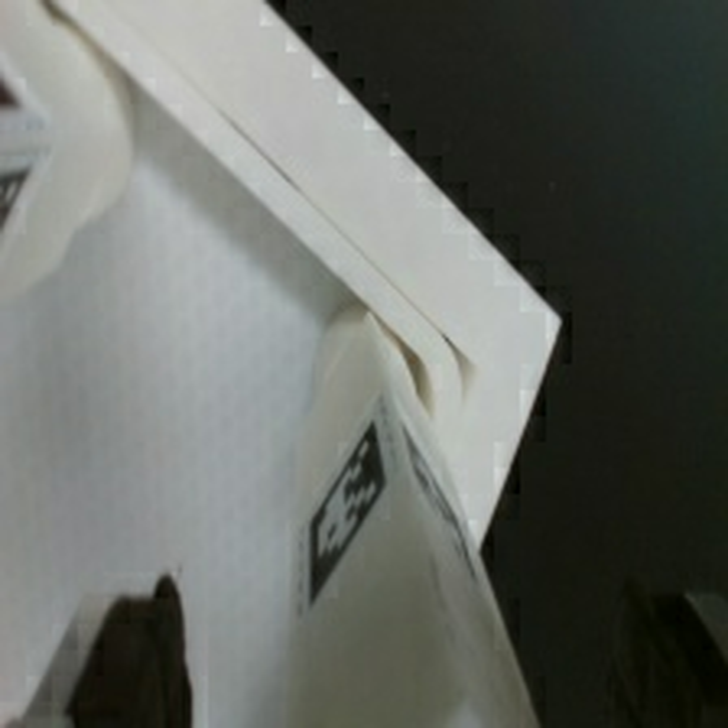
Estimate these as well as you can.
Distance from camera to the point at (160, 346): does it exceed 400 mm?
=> No
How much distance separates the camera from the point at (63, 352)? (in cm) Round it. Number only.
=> 18
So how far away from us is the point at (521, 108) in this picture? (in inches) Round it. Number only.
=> 7
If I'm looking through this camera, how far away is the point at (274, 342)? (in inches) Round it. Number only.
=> 7
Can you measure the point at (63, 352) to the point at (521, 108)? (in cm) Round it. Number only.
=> 16
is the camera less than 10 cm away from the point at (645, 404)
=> No
